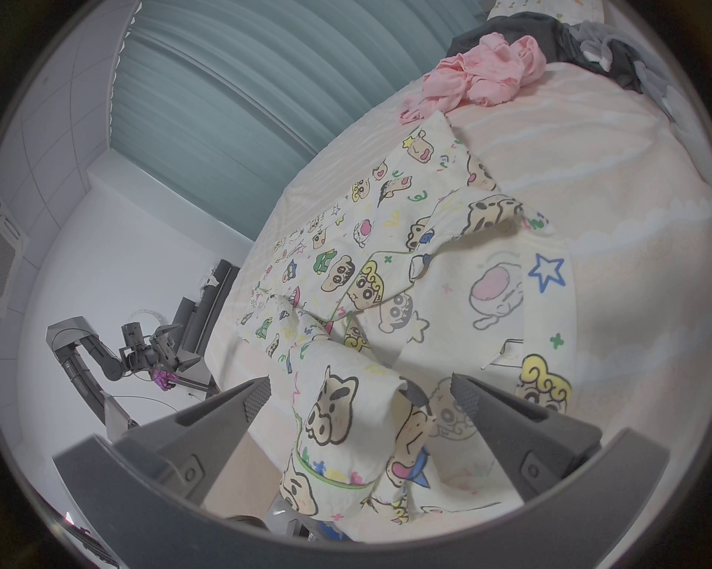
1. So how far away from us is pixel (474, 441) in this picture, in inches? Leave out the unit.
3.0
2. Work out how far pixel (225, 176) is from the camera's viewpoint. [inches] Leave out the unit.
61.6
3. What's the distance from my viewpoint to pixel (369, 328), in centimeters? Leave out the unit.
17.6
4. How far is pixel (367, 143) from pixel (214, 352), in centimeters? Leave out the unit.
93.6
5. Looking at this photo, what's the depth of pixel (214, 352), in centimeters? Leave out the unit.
64.5
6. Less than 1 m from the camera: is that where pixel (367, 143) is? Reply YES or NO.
YES
